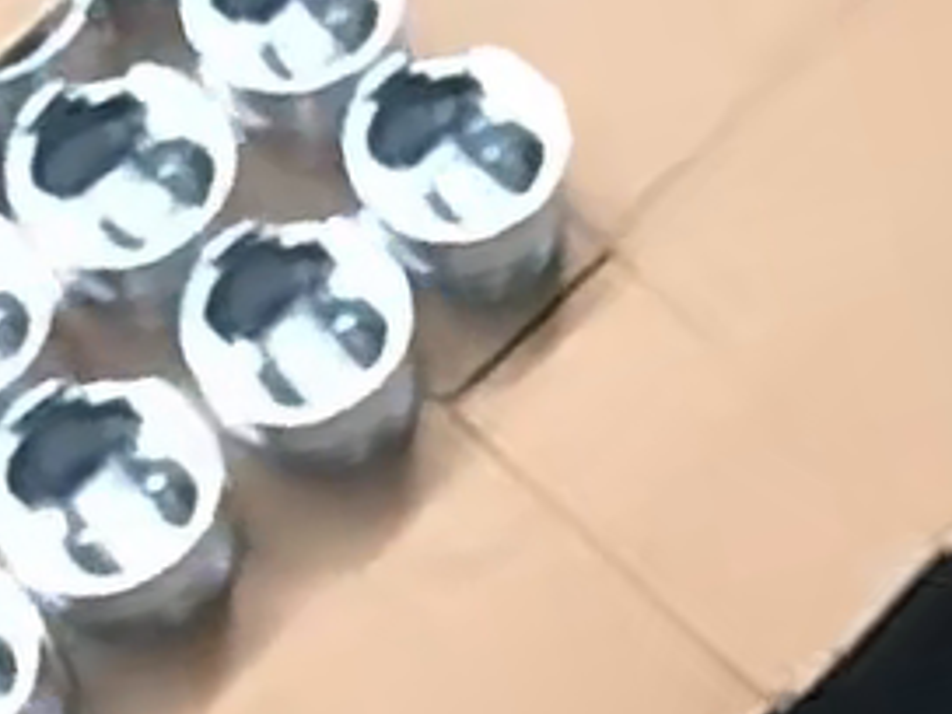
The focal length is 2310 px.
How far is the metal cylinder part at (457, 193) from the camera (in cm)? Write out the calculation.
Edge pixels: (478, 47), (478, 306)
Physical size ≈ 14.0 cm
Apparent size = 306 - 47 = 259 px
Depth = focal length · physical size / apparent size = 2310 · 14.0 / 259 = 124.9 cm
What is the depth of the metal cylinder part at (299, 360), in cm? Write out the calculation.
Edge pixels: (299, 220), (301, 471)
Physical size ≈ 13.1 cm
Apparent size = √((301 - 299)² + (471 - 220)²) = 251 px
Depth = focal length · physical size / apparent size = 2310 · 13.1 / 251 = 120.6 cm
